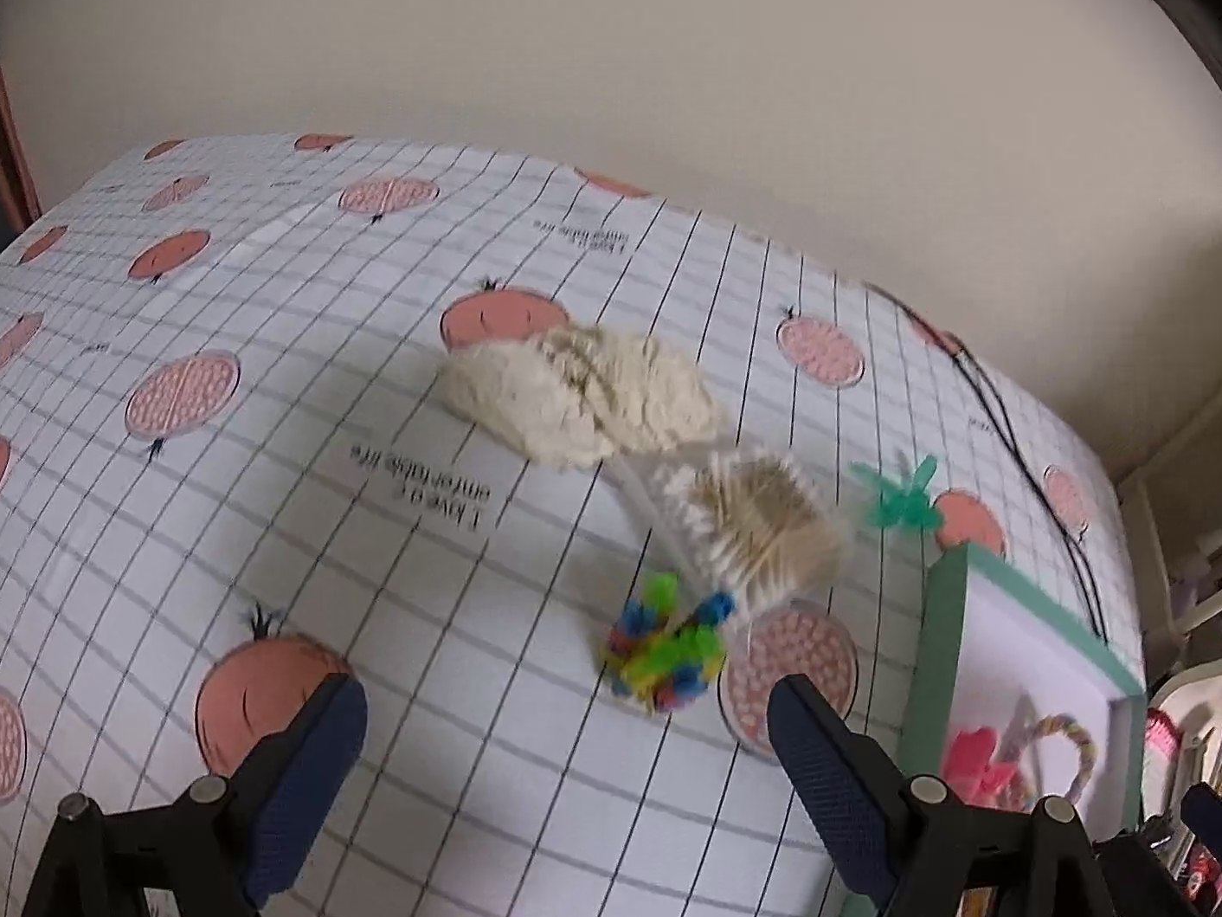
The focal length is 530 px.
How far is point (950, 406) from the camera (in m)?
0.292
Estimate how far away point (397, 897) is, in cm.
13.9
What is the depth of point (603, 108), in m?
0.328
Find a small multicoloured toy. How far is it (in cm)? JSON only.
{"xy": [664, 667], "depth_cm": 15.1}
